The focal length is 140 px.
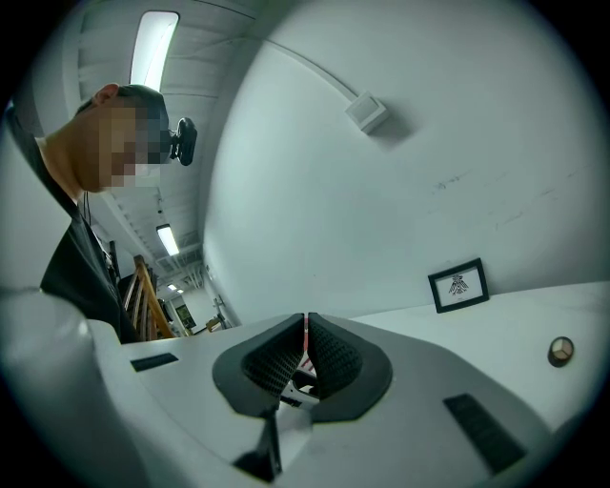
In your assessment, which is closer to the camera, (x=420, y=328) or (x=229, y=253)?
(x=420, y=328)

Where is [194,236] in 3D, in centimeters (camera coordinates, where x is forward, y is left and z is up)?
(292.0, 253.5, 17.4)

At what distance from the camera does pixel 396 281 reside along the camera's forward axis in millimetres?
415

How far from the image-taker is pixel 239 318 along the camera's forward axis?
2.491 meters

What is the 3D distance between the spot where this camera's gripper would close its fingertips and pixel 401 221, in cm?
39.5

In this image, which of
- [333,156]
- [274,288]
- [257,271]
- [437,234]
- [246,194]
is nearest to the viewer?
[437,234]

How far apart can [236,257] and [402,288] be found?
4.452 ft

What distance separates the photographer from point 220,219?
135.5 cm

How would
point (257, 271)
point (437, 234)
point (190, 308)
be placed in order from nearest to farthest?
point (437, 234)
point (257, 271)
point (190, 308)

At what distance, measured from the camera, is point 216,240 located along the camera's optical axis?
1.709m

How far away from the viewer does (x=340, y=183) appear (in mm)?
443

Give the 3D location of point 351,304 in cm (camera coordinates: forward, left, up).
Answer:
(57.1, -20.4, -25.6)

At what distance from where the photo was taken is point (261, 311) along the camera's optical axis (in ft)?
4.487

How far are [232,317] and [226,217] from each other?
301.7 centimetres

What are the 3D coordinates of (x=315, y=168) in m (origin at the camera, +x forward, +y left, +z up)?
(0.484, -0.042, 0.274)

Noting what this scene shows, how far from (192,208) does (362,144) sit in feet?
8.953

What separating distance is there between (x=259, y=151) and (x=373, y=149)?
563 mm

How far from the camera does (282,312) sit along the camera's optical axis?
1.038 metres

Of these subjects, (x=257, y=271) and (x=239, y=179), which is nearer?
(x=239, y=179)

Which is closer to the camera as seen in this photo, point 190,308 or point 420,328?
point 420,328

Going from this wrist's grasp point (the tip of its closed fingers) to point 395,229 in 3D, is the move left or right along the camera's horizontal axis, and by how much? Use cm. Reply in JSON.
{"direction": "right", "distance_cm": 27.2}

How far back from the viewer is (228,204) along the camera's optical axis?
1.103m

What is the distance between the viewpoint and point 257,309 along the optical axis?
1.437 m

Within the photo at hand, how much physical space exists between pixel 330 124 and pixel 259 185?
1.577 ft

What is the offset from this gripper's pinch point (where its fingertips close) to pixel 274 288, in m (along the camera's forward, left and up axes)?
(0.893, 0.202, -0.263)

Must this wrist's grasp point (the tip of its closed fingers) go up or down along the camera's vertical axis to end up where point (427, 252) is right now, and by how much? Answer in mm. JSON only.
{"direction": "up", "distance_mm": 31}

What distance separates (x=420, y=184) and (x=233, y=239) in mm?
1366
